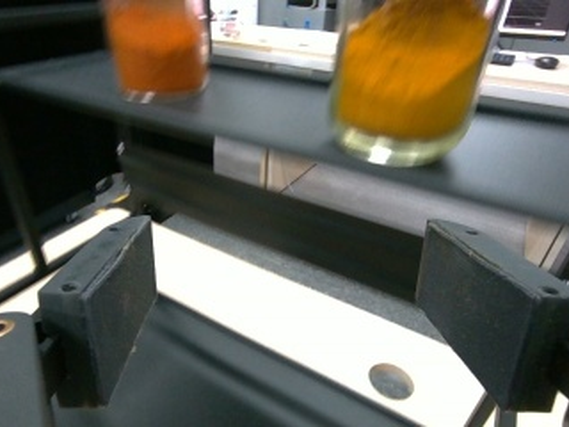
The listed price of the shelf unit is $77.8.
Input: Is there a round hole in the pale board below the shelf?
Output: Yes, the pale board has a round hole in it.
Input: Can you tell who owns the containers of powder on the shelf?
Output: No, I can't tell from the photo who owns them.
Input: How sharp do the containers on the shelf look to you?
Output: Somewhat blurry.
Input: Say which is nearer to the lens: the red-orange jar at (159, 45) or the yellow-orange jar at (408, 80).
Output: the yellow-orange jar
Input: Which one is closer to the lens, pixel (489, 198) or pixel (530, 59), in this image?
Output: pixel (489, 198)
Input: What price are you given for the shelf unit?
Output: $77.8
